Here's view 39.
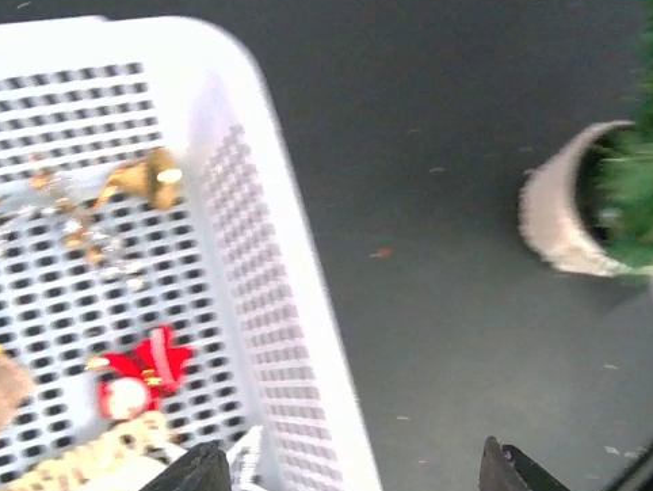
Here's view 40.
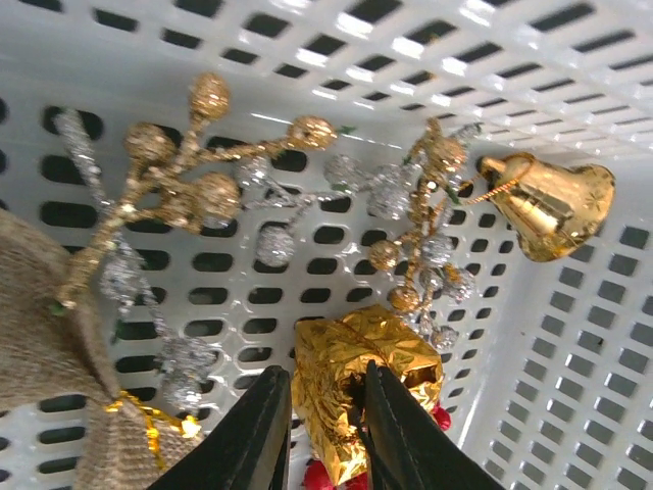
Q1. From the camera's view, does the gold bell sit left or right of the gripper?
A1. right

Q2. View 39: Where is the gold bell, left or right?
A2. left

